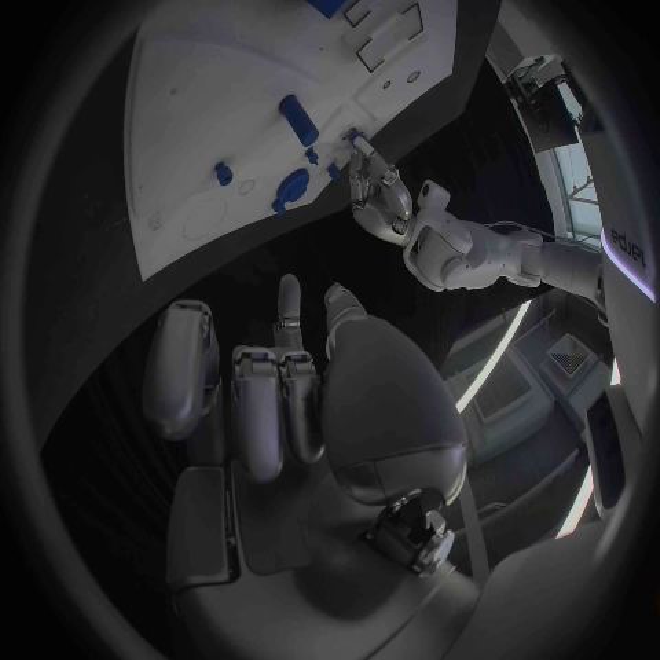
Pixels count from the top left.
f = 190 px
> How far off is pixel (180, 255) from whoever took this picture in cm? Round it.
I'd estimate 21 centimetres.
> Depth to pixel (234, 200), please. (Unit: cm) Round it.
Looks like 21 centimetres.
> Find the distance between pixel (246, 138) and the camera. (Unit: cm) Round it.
Maybe 12 centimetres.
